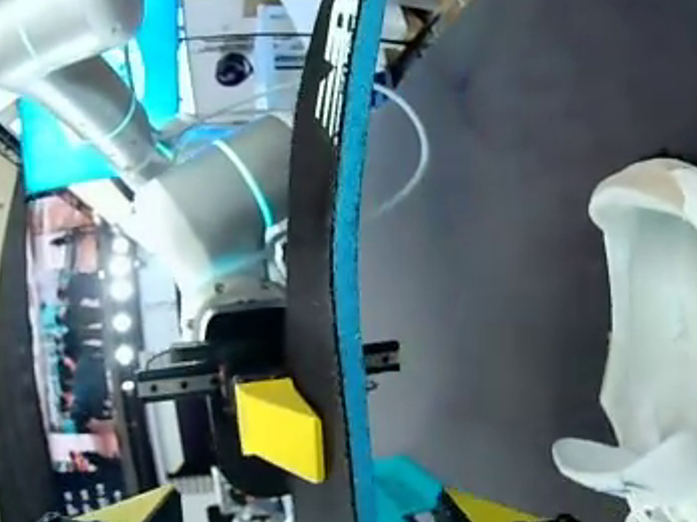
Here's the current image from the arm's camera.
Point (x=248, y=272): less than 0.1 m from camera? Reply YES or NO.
NO
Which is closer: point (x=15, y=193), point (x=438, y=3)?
Point (x=438, y=3)
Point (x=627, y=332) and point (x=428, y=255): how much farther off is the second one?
0.42 m
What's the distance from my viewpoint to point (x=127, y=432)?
5.14 m
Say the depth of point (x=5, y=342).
4.16 m
